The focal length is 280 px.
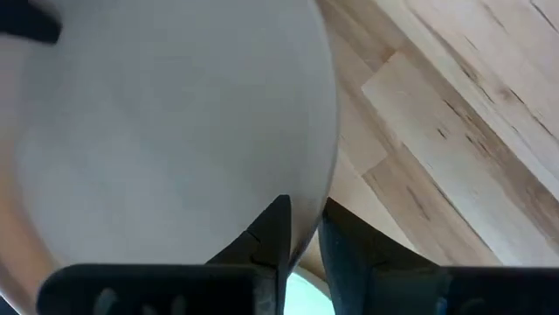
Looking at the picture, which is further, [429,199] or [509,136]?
[429,199]

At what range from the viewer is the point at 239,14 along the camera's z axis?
0.362ft

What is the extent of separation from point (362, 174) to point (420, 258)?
0.163m

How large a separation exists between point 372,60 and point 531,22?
81 millimetres

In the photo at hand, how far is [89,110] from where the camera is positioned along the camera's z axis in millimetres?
145

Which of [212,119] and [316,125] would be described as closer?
[316,125]

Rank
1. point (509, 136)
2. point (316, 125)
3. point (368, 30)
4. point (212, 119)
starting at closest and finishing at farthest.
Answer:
1. point (316, 125)
2. point (212, 119)
3. point (509, 136)
4. point (368, 30)

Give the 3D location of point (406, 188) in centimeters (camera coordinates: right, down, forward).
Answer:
(8.9, 2.0, 19.9)

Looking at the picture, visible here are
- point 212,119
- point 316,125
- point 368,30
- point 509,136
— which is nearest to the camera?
point 316,125

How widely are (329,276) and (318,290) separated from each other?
190 millimetres

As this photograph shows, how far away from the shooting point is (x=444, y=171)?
178 mm

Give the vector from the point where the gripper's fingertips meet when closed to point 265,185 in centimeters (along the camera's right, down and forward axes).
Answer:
(-1.6, -0.9, 0.4)

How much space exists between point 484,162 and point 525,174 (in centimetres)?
1.9

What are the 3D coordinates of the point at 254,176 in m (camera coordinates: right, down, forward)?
(-0.011, 0.007, 0.117)

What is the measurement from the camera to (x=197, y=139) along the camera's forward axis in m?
0.131

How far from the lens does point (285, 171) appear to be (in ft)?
0.356

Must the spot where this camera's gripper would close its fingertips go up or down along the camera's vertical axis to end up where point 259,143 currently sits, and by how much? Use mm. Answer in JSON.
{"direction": "up", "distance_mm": 25}

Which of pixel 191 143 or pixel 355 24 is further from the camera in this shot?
pixel 355 24

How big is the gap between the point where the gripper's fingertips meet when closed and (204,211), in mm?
49

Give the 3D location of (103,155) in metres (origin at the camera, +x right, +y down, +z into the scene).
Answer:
(-0.092, -0.002, 0.145)

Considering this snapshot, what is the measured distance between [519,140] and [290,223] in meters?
0.141

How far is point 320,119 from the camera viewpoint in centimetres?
9.7

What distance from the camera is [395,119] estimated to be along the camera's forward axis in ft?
0.625

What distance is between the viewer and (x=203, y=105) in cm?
12.8

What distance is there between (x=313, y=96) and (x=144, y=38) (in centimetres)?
9.0

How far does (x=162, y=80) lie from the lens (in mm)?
134

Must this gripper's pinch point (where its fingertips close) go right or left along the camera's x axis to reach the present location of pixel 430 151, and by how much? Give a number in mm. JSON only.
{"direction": "right", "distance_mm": 86}
